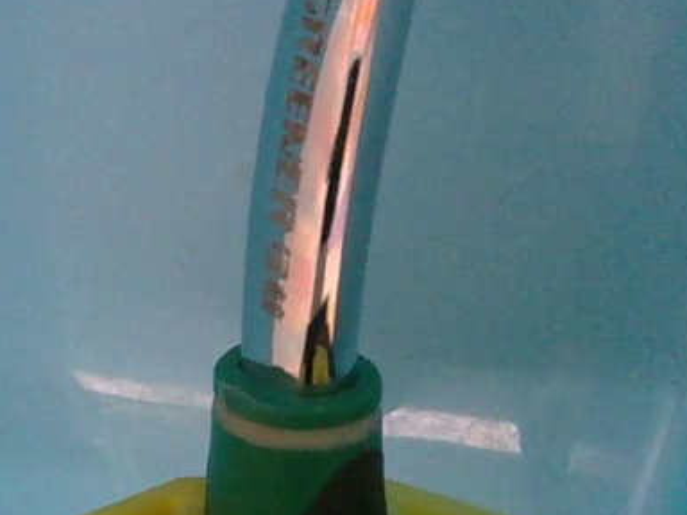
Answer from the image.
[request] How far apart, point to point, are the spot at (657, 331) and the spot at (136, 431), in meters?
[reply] 0.087 m.
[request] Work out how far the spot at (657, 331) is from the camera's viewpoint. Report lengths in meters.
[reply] 0.105 m.
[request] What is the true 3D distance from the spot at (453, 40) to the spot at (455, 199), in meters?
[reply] 0.022 m.
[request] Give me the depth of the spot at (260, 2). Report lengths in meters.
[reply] 0.095 m.
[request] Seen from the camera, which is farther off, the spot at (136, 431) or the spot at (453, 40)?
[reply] The spot at (136, 431).
